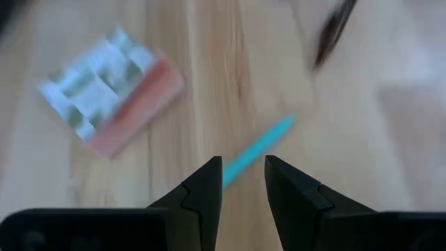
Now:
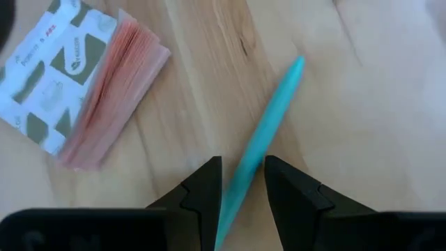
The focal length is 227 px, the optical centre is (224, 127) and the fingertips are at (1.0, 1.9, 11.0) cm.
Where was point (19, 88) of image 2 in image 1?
[70, 86]
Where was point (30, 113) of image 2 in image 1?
[73, 106]
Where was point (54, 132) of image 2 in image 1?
[87, 123]
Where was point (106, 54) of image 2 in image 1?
[140, 78]
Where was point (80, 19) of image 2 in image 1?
[128, 50]
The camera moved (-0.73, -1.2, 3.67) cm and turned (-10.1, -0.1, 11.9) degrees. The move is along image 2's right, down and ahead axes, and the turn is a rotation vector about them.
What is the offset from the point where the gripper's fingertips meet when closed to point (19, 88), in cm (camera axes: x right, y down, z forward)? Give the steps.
Same point in image 1: (70, 86)
Lens distortion: small
Without the rotation = (70, 86) rotated by (10.1, 0.1, -11.9) degrees = (56, 78)
Parallax in x = 56 - 19 = 37 px
Pixels from centre = 56 - 224 = -168 px
Depth = (focal length * move right - pixels from centre * move ahead) / parallax = (227 * (-0.73) - (-168) * 3.67) / 37 = (-165.71 - (-616.56)) / 37 = 450.85 / 37 = 12.2 cm
Right of the camera ~ -11.2 cm
Down from the camera ~ -2.2 cm
Offset = (right, down, depth) - fingertips = (-11.2, -2.2, 12.2) - (1.0, 1.9, 11.0) = (-12.2, -4.1, 1.2) cm
Would closing now pinch that exact spot? no
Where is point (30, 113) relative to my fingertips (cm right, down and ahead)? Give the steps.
Same point in image 1: (73, 106)
Lens distortion: small
Without the rotation = (73, 106) rotated by (10.1, 0.1, -11.9) degrees = (65, 98)
Parallax in x = 65 - 30 = 35 px
Pixels from centre = 65 - 224 = -159 px
Depth = (focal length * move right - pixels from centre * move ahead) / parallax = (227 * (-0.73) - (-159) * 3.67) / 35 = (-165.71 - (-583.53)) / 35 = 417.82 / 35 = 11.9 cm
Right of the camera ~ -10.4 cm
Down from the camera ~ -0.7 cm
Offset = (right, down, depth) - fingertips = (-10.4, -0.7, 11.9) - (1.0, 1.9, 11.0) = (-11.4, -2.6, 0.9) cm
Would closing now pinch that exact spot? no
